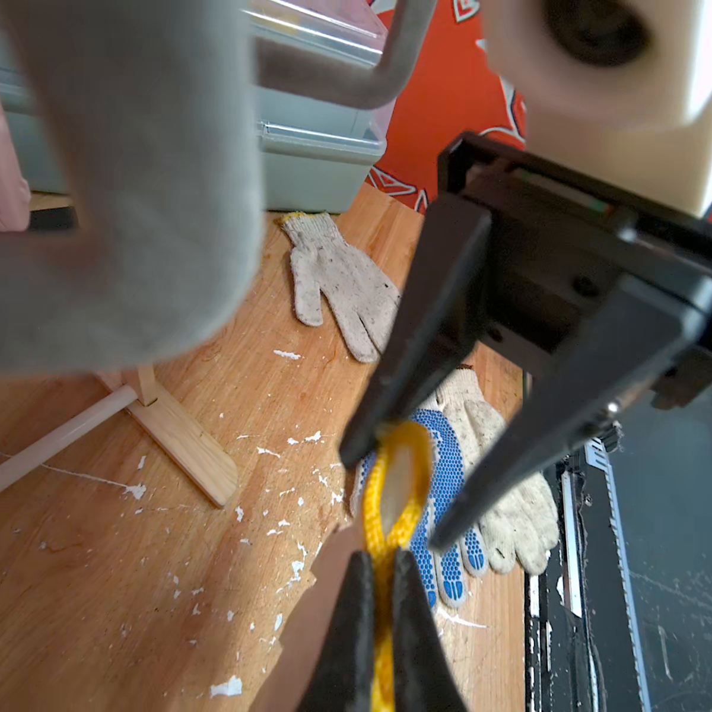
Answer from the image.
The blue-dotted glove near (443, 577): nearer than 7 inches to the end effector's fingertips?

nope

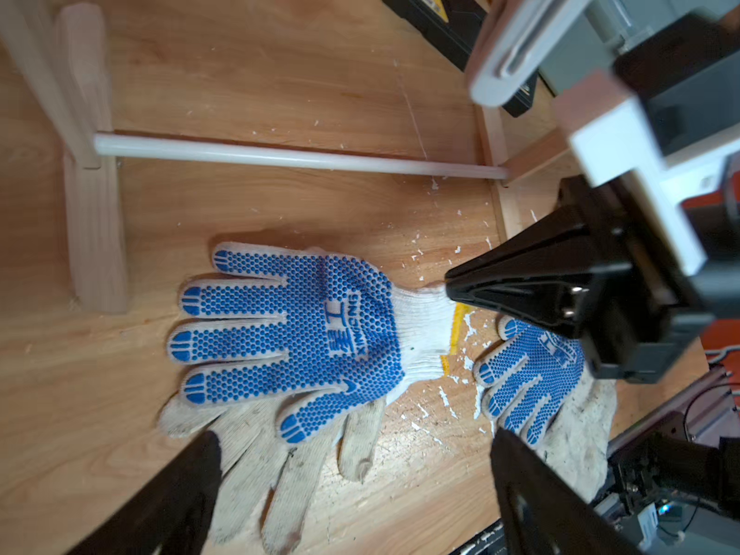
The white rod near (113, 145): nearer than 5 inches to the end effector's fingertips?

nope

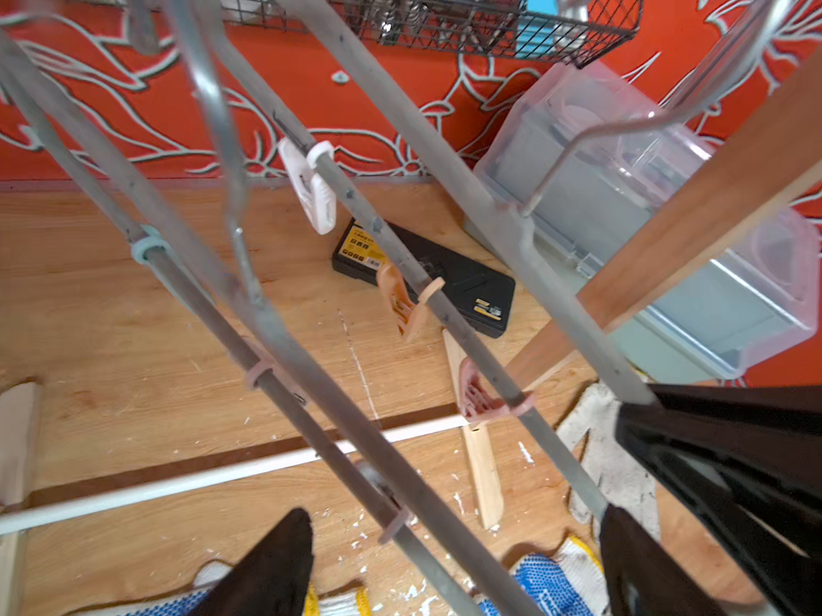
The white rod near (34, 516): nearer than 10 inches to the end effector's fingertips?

nope

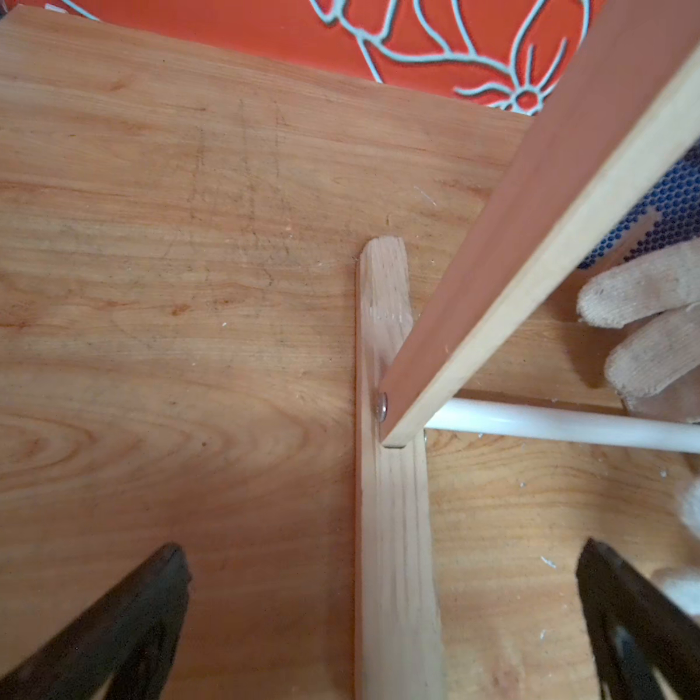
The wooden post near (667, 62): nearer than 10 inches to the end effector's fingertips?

yep

